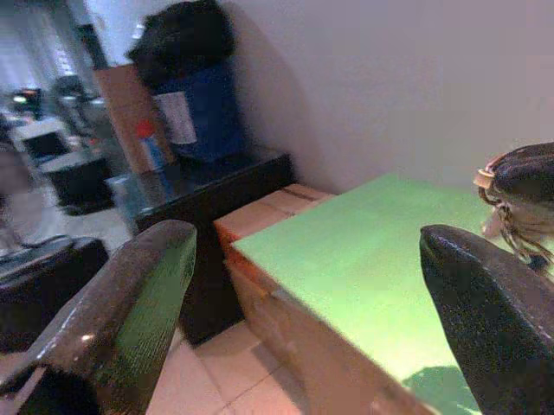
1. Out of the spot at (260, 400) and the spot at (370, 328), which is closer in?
spot at (370, 328)
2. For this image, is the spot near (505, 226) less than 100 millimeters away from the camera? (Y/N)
N
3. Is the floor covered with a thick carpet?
No, it is tiled.
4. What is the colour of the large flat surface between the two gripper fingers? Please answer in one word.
Green
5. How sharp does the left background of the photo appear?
The left background appears noticeably blurred.
